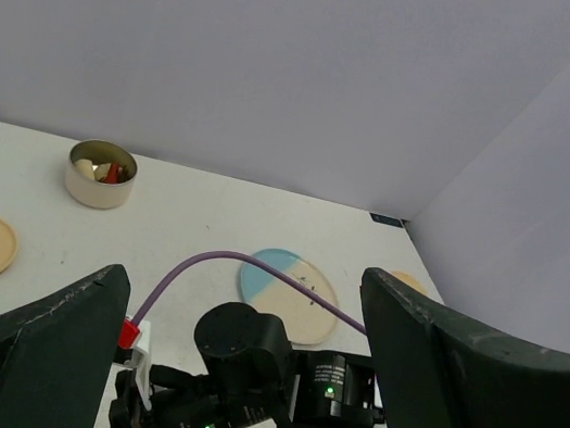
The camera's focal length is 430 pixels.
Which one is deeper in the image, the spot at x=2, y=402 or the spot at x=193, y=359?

The spot at x=193, y=359

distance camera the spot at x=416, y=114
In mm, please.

Roughly 960 millimetres

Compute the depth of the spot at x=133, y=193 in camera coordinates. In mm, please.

Roughly 789 millimetres

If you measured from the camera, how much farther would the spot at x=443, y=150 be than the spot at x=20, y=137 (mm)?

Roughly 310 millimetres

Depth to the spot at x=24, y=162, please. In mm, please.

Roughly 715 millimetres

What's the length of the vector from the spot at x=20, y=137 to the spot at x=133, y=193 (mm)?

Roughly 226 millimetres

